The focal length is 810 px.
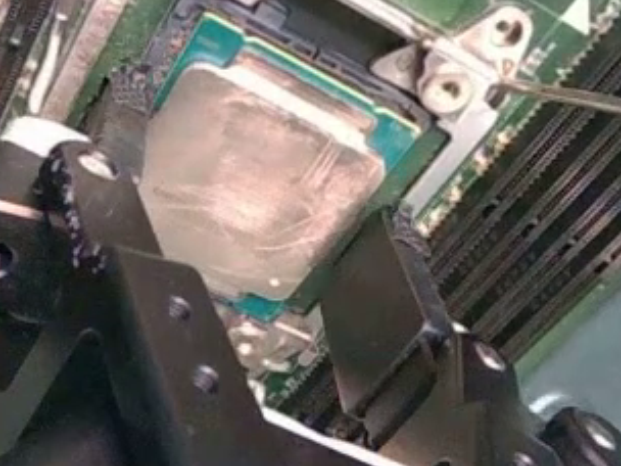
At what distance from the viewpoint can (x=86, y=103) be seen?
5.65 inches

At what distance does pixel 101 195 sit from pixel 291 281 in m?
0.06

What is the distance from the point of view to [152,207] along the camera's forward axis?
147 millimetres

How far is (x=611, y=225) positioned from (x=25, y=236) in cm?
12.4

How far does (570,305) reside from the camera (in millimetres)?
188

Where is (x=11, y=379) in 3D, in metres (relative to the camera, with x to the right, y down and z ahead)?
(-0.038, 0.019, 0.099)

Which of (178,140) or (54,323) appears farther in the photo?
(178,140)

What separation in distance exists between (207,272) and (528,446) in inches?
2.90

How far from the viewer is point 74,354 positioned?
0.09 m

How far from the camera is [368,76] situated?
0.15m

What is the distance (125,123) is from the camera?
0.13 m

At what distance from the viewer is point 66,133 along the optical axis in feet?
0.40

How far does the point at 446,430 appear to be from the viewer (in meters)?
0.10

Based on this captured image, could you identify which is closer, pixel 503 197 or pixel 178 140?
pixel 178 140

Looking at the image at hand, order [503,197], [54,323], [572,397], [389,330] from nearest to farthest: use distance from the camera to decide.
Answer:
[54,323], [389,330], [503,197], [572,397]

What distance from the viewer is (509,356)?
0.637 ft

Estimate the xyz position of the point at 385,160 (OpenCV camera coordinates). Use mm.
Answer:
(13, -13, 151)

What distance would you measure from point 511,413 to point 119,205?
0.06m

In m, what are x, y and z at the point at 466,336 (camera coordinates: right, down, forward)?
(0.023, 0.015, 0.125)

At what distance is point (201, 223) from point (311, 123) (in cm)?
2.8

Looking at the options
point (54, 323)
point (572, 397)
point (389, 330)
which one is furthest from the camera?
point (572, 397)

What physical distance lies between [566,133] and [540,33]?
0.02 m
